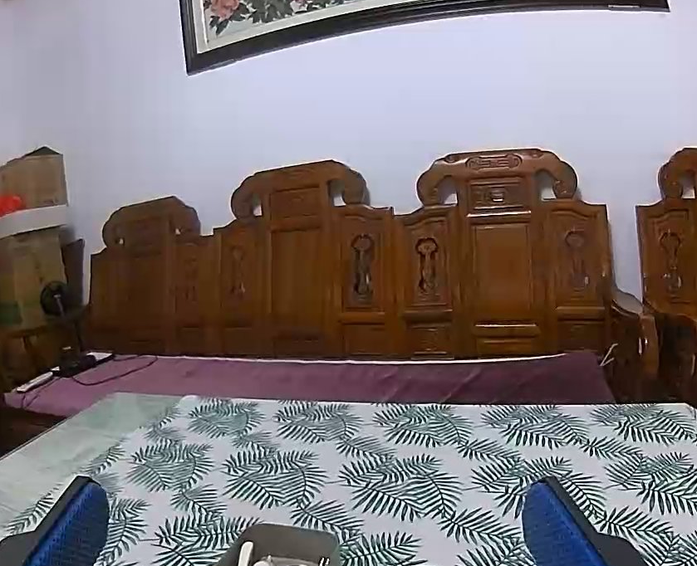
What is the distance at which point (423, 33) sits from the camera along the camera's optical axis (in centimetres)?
161.8

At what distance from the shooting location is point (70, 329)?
6.671 ft

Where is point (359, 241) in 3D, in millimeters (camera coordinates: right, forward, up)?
(37, 1756, 141)

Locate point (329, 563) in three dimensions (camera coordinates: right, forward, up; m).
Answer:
(-0.017, 0.487, -0.298)

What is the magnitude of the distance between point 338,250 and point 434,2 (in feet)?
3.128

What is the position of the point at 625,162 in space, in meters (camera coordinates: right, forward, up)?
(0.902, 1.471, 0.414)

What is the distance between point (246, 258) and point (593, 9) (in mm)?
1557

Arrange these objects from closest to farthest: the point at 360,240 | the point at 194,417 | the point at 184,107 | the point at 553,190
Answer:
1. the point at 194,417
2. the point at 553,190
3. the point at 360,240
4. the point at 184,107

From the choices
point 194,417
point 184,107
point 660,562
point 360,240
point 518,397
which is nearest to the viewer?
point 660,562

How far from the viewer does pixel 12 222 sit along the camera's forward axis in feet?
6.112

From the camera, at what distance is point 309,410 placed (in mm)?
1038

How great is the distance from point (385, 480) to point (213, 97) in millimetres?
1681

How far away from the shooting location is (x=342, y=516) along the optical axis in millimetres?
656

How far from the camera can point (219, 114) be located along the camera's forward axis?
1.917m

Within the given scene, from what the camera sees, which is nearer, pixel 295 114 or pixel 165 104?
pixel 295 114

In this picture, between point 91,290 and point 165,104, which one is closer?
point 165,104

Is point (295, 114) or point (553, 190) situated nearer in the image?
point (553, 190)

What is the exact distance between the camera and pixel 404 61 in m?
1.657

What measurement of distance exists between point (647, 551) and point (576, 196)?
127.4 cm

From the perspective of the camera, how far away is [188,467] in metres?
0.826

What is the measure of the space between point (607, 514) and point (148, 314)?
6.241 feet

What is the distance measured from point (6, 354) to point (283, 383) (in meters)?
1.255

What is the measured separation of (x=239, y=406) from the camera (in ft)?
3.605
